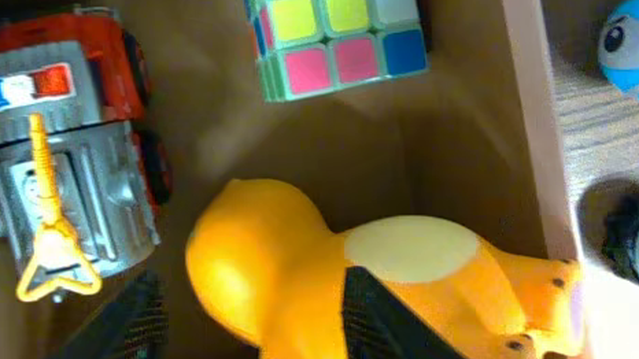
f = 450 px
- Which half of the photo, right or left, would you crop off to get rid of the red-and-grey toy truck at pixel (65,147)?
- Left.
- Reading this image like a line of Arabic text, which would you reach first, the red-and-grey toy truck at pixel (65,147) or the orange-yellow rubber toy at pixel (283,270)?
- The orange-yellow rubber toy.
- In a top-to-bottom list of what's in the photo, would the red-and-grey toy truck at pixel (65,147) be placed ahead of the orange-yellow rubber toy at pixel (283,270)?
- Yes.
